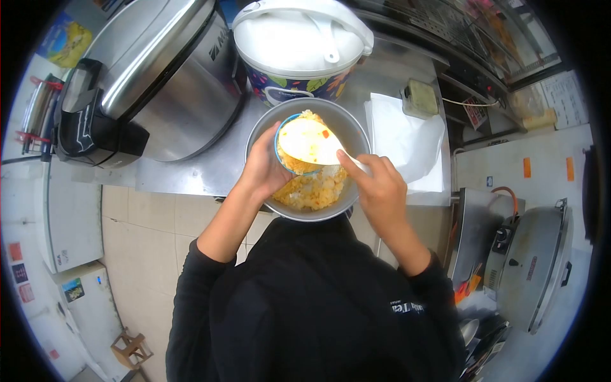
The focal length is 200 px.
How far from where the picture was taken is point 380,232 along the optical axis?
10.20 inches

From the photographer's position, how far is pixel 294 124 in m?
0.258

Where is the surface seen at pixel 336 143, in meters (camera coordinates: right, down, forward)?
(0.052, -0.071, 0.265)

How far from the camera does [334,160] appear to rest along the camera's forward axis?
0.847 ft

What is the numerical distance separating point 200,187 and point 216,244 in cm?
24.0

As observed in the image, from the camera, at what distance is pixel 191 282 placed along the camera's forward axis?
0.250 metres

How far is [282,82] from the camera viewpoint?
0.998 feet

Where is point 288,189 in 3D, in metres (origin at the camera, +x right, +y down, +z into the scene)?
(-0.025, -0.011, 0.454)

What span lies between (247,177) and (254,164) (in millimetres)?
21

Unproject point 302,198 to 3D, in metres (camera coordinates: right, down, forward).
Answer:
(0.007, 0.010, 0.465)

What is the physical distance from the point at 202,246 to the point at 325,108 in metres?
0.340

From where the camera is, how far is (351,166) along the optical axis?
0.251 m

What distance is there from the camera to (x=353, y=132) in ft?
1.193

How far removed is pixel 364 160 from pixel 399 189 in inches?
2.52

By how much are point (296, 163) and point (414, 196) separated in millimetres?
413

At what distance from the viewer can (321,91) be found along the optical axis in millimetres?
348

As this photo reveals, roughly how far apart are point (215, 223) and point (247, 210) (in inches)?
2.20

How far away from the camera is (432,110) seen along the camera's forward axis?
0.428m
